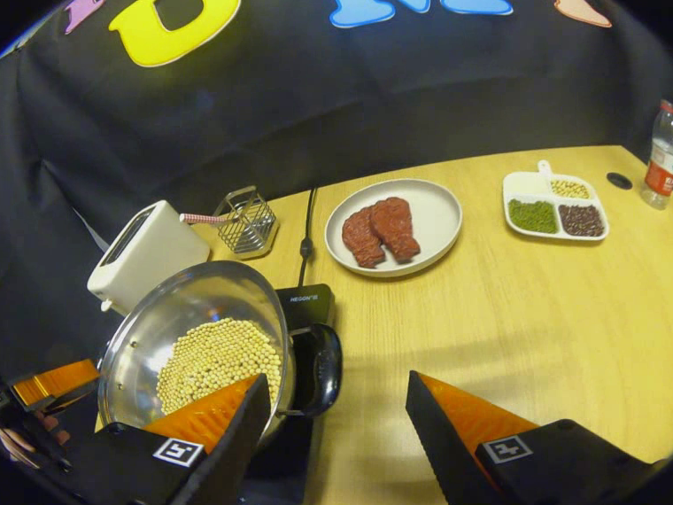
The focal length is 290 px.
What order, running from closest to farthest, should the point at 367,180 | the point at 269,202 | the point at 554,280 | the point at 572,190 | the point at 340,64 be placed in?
the point at 554,280
the point at 572,190
the point at 340,64
the point at 367,180
the point at 269,202

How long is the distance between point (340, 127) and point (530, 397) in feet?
1.850

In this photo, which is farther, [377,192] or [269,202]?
[269,202]

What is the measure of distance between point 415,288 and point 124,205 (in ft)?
2.466

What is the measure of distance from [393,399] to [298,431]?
0.342 ft

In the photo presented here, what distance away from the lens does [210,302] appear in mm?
315

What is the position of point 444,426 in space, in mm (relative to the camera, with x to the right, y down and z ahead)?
(41, 75, 83)

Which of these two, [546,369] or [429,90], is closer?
[546,369]

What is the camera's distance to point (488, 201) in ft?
1.303

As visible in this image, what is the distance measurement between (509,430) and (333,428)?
23.3cm

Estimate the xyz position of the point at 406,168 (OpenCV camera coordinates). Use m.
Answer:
(0.142, -0.196, 0.548)

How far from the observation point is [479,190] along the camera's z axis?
0.424 metres

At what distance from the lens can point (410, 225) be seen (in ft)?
1.321

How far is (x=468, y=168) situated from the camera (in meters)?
0.478

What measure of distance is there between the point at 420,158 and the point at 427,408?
0.534 m

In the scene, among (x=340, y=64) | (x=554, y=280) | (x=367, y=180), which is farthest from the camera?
(x=367, y=180)

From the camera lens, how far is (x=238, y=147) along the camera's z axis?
54.8 centimetres

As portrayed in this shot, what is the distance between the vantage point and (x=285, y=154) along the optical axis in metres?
0.561

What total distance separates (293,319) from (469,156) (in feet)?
1.588

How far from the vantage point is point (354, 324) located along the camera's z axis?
337 millimetres

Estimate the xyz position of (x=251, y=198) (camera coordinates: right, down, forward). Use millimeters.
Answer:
(-150, -107, 475)

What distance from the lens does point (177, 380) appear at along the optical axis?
0.866 feet

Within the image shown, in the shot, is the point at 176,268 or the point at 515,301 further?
the point at 176,268
